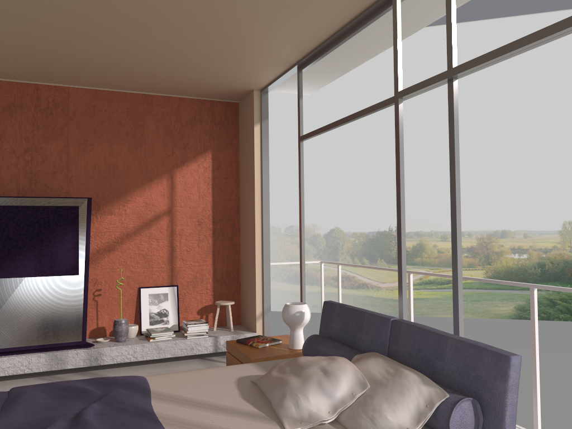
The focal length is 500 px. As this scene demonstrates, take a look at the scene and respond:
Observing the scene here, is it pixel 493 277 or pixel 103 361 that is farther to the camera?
pixel 493 277

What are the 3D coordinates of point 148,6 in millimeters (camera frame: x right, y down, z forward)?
(-1031, -1558, 3708)

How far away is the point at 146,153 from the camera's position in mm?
5962

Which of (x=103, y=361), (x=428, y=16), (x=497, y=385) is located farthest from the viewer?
(x=103, y=361)

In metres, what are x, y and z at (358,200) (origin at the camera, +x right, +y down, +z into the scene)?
(3.31, -0.62, 22.47)

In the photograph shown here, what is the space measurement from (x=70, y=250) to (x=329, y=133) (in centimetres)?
1872

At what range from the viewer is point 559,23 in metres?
2.30

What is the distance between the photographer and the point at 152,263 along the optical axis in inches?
234

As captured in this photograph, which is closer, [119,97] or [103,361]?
[103,361]

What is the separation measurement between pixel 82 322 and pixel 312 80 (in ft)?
11.8

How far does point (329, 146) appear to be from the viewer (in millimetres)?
22930

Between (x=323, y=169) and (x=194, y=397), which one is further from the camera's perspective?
(x=323, y=169)

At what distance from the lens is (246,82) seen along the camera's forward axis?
565cm

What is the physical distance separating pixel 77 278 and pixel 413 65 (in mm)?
19870

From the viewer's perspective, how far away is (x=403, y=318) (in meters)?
3.39

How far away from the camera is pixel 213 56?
15.7 ft

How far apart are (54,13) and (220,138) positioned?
276 centimetres

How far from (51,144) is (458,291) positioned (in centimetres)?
466

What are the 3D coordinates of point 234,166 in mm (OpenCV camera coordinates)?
(-667, -616, 6393)

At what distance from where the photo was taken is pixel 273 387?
8.43 ft

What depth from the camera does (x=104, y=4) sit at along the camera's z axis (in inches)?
145

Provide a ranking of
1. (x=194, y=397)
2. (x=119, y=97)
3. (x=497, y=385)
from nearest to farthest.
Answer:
(x=497, y=385) → (x=194, y=397) → (x=119, y=97)

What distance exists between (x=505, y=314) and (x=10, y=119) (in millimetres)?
20137
